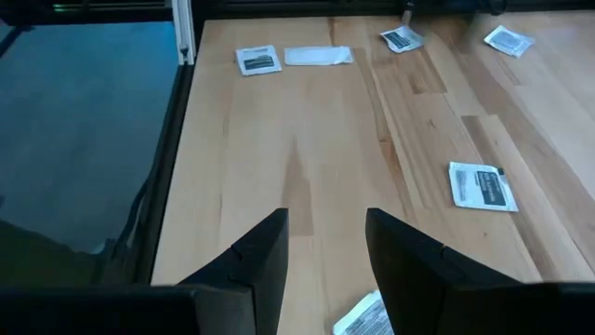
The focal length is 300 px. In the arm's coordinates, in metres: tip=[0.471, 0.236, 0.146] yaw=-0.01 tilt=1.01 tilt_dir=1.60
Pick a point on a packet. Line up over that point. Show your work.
Packet: at (482, 187)
Spot straight below the gripper: (328, 309)
Error right in the picture ≈ 0.154 m
Error up in the picture ≈ 0.108 m
Picture right, in the arm's axes = (cos(yaw), sin(yaw)) = (cos(-0.01), sin(-0.01)) = (1.000, -0.010)
Picture up, in the arm's axes = (-sin(yaw), cos(yaw)) = (0.010, 1.000)
Move = error right × picture right + error up × picture up = 0.154 × (1.000, -0.010) + 0.108 × (0.010, 1.000) = (0.155, 0.106) m
Target = tip + move = (0.471, 0.236) + (0.155, 0.106) = (0.626, 0.342) m
Length of the move = √(0.155² + 0.106²) = 0.188 m
Lined up before the move (within 0.02 m)? 0.188 ≥ 0.02, so no
